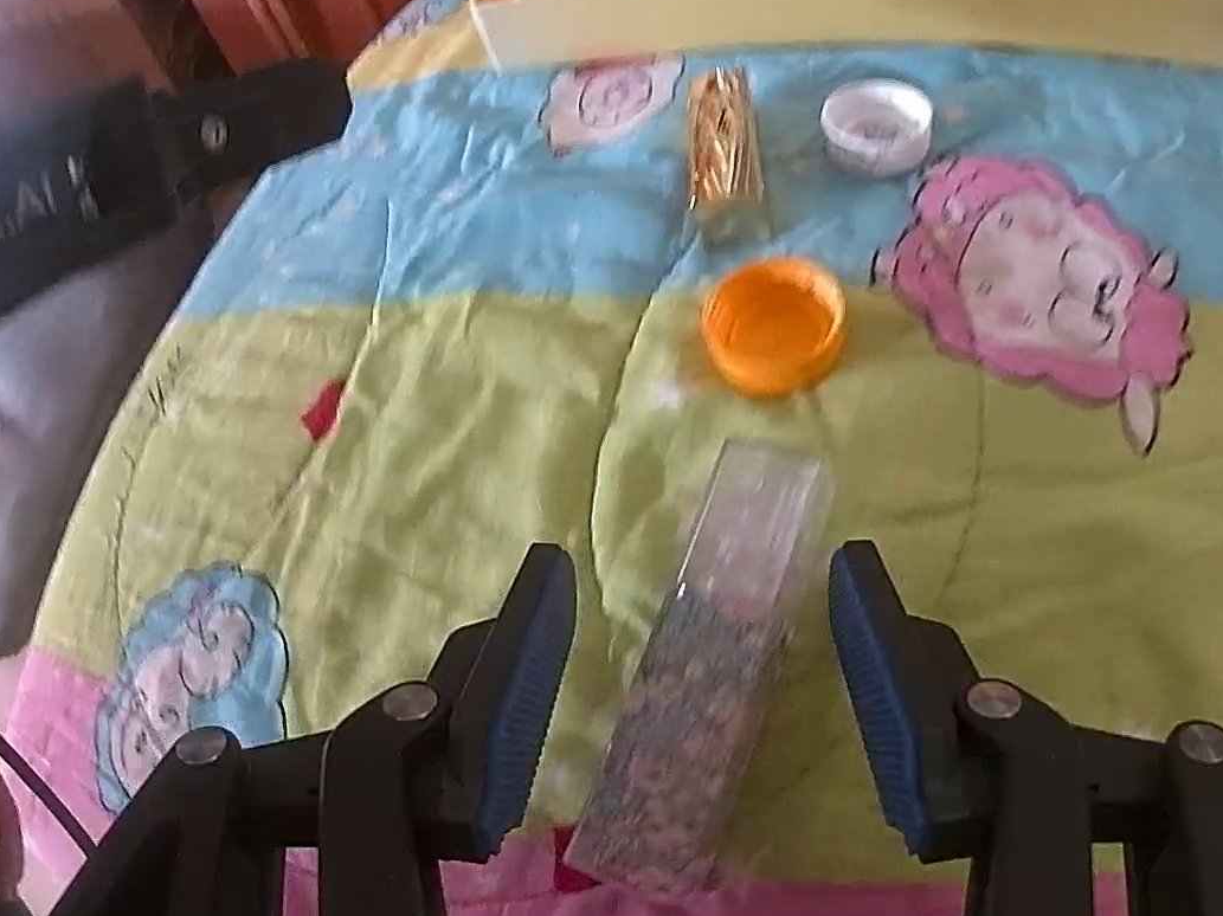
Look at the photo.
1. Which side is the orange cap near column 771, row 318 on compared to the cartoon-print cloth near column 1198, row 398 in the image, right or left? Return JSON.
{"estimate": "left"}
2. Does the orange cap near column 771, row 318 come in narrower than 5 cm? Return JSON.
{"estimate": true}
